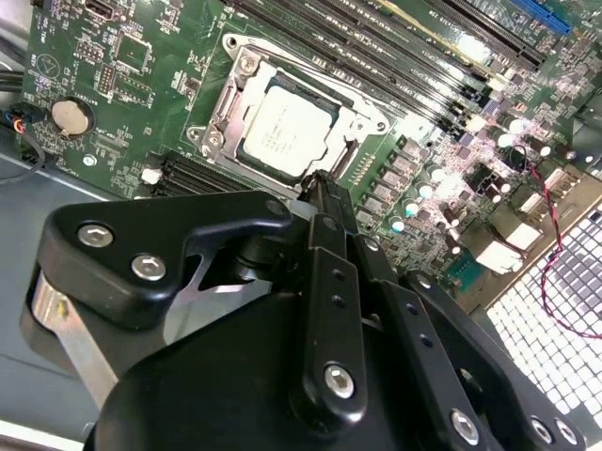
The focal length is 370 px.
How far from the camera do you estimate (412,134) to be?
0.22 metres

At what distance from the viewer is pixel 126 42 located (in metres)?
0.20

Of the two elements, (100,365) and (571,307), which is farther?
(571,307)

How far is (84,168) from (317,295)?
21.3cm

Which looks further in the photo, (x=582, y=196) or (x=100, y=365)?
(x=582, y=196)

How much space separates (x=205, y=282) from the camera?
4.12 inches

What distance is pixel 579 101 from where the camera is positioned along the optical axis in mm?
210

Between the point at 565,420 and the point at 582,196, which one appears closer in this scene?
the point at 565,420

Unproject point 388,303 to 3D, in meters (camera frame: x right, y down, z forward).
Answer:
(0.023, 0.021, 0.096)

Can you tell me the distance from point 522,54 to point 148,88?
20.2cm

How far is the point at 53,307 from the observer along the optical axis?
75 millimetres

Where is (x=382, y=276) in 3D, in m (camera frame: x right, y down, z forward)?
(0.024, 0.016, 0.111)

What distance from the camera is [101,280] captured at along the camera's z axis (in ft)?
0.22

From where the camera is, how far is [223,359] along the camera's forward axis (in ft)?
0.22

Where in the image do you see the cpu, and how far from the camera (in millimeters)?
[287,130], 212 millimeters

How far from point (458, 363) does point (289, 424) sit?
60 mm

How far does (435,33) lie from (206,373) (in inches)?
7.85

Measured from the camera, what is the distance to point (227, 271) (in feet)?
0.36
